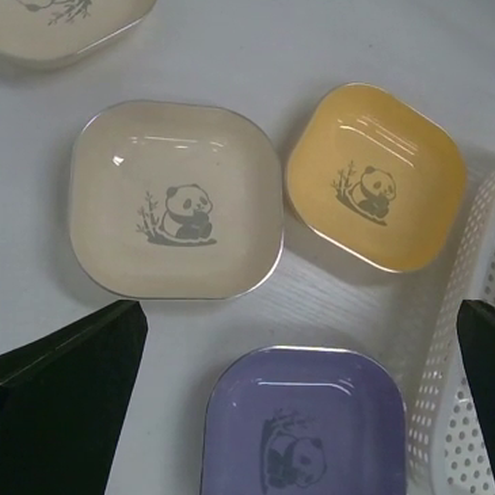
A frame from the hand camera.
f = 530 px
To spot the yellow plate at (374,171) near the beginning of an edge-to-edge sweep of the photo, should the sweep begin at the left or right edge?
Right

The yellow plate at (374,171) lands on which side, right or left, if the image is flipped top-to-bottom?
Right

